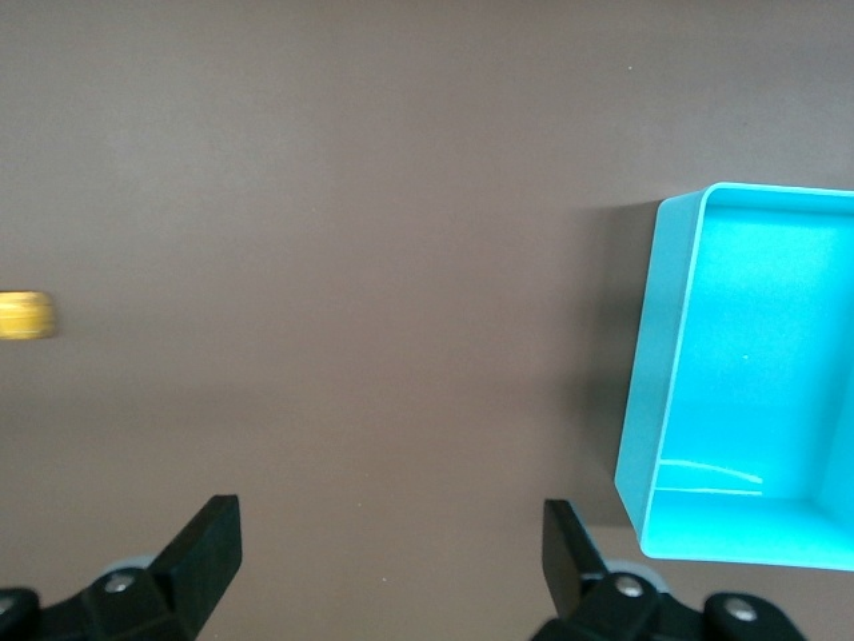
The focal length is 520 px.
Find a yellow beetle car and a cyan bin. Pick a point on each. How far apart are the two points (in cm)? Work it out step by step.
Yellow beetle car: pixel (24, 317), depth: about 50.2 cm
Cyan bin: pixel (747, 335), depth: about 51.4 cm
Difference across the image: about 71.7 cm
Depth difference = 51.4 - 50.2 = 1.2 cm
Straight-line distance = sqrt(difference across the image^2 + depth difference^2) = sqrt(71.7^2 + 1.2^2) = 71.7 cm
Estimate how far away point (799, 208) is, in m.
0.47
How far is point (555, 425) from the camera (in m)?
0.54
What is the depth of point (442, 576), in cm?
57.4
